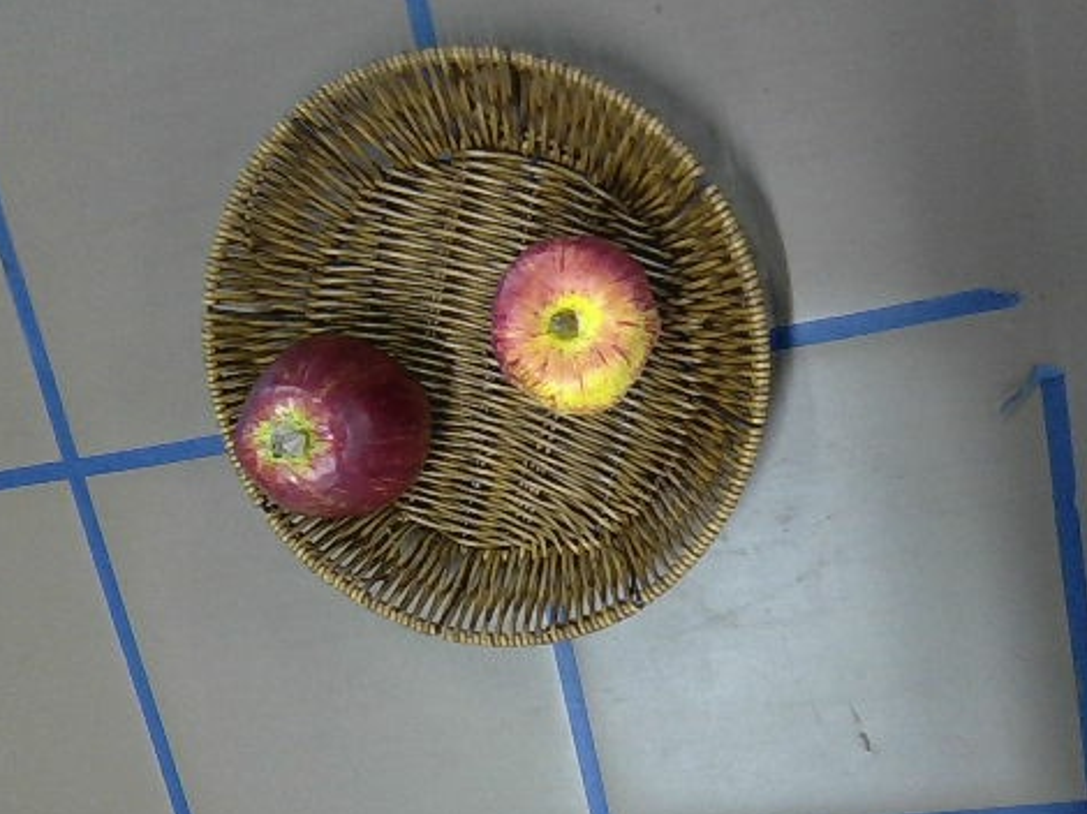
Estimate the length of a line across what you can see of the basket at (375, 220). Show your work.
True size ≈ 24.7 cm
Opposite edges: (486, 49), (486, 644)
Size in the image = 644 − 49 = 595 px
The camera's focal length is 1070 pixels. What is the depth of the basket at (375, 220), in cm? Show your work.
Depth = focal length × true size / size in the image = 1070 × 24.7 / 595 = 44.4 cm
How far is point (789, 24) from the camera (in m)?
0.43
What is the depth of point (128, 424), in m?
0.53
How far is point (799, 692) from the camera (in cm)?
50.3
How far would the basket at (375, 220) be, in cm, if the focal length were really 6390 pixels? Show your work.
Depth = focal length × true size / size in the image = 6390 × 24.7 / 595 = 265.3 cm
